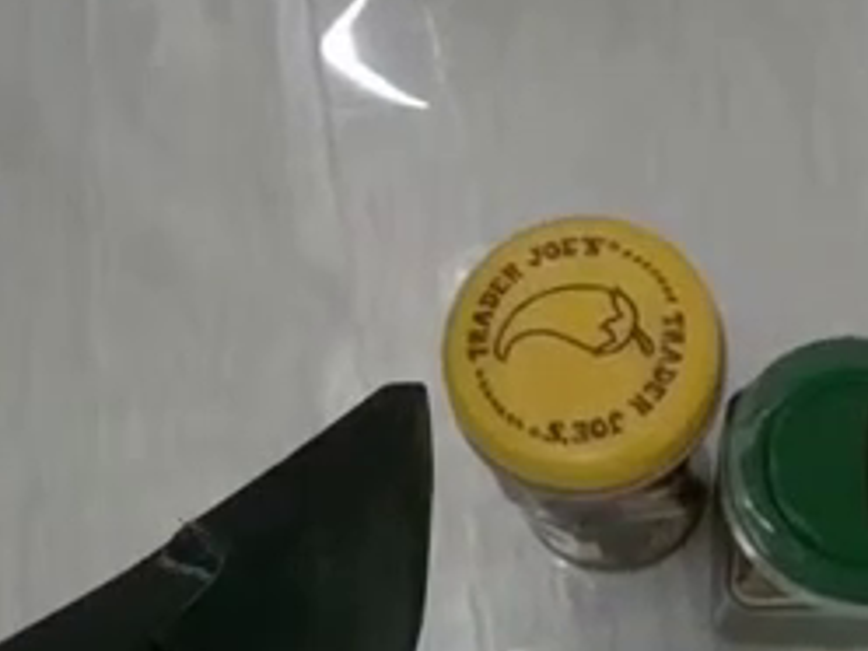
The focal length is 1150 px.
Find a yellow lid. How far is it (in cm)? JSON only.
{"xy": [586, 327], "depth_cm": 19.7}
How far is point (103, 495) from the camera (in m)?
0.303
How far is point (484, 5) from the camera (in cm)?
35.6
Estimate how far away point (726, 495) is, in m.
0.192
